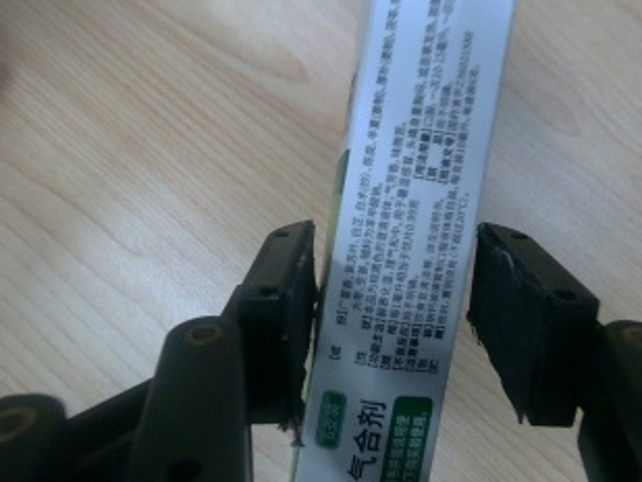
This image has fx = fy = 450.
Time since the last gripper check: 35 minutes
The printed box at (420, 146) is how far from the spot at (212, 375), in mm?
45 mm

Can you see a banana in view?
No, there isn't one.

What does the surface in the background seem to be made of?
Light-coloured wood or wood laminate

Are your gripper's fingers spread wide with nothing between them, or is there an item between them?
There is an item between my gripper's fingers.

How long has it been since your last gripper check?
It has been 35 minutes since my last gripper check.

